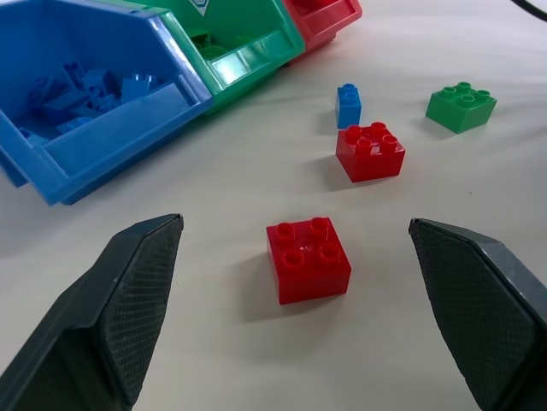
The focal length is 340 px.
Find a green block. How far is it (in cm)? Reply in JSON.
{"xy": [460, 107], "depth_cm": 23.8}
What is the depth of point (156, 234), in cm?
8.1
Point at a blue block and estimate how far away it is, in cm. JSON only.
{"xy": [348, 102], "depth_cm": 24.5}
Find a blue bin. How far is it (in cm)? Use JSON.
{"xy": [80, 132], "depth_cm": 18.6}
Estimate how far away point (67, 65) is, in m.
0.27
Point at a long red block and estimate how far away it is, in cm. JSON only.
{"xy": [312, 267], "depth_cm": 14.6}
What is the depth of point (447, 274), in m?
0.08
